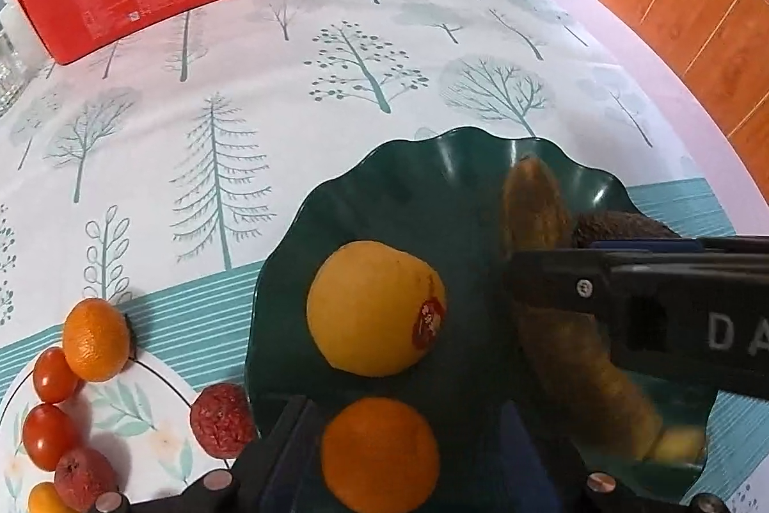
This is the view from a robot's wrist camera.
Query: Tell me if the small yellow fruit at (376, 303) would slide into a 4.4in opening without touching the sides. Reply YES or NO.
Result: YES.
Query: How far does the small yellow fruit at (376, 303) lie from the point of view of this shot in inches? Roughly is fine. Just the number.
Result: 5
